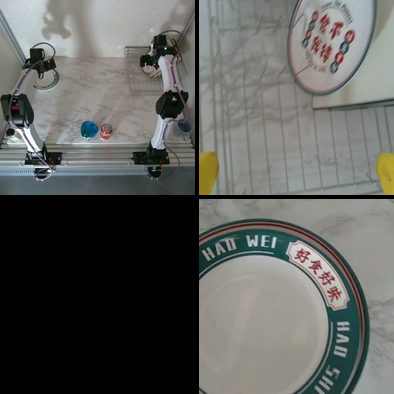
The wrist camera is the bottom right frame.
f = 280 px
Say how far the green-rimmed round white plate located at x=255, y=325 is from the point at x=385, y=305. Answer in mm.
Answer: 134 mm
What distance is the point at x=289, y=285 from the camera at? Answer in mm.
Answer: 260 mm
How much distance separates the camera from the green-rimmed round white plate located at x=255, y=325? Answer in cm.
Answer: 25.3 cm
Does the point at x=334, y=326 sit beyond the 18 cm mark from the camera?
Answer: yes
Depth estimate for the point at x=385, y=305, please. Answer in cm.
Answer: 28.7 cm
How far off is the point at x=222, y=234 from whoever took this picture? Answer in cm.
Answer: 26.1 cm
